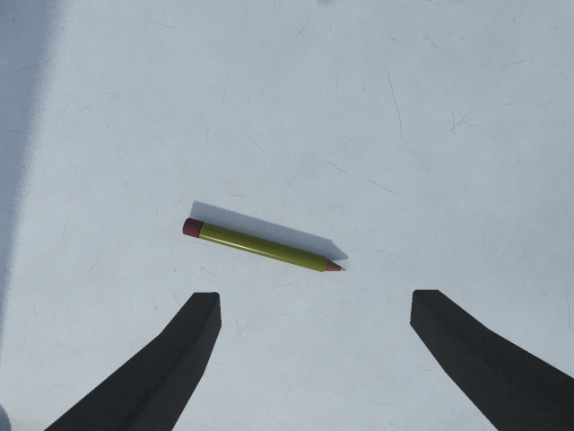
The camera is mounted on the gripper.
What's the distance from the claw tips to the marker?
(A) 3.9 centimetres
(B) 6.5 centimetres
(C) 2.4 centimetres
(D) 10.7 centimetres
(D) 10.7 centimetres
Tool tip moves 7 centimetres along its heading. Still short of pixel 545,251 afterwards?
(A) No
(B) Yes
(B) Yes
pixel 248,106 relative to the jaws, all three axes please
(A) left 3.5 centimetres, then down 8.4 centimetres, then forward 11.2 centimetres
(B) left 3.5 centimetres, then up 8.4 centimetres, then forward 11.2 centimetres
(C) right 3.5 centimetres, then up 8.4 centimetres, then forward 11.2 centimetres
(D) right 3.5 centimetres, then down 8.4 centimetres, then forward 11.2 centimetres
(B) left 3.5 centimetres, then up 8.4 centimetres, then forward 11.2 centimetres
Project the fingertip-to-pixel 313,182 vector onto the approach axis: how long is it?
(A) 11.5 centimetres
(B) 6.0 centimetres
(A) 11.5 centimetres
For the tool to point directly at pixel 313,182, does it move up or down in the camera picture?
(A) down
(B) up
(B) up
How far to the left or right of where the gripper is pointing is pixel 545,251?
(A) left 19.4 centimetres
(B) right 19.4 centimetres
(B) right 19.4 centimetres
